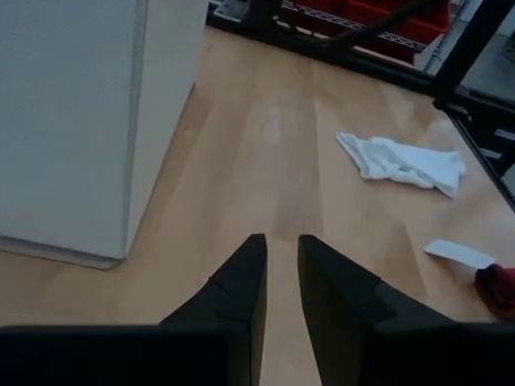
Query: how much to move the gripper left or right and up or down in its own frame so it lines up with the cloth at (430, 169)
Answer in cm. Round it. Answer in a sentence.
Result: Go 20 cm right and 6 cm down.
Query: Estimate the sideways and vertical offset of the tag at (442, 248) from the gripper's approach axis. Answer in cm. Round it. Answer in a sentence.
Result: The gripper should go 16 cm right and 10 cm down.
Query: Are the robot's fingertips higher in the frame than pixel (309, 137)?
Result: No.
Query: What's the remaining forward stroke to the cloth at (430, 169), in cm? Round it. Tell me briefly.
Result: Roughly 31 cm ahead of the tips.
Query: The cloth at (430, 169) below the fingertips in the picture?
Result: No.
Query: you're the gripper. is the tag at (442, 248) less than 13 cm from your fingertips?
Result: No
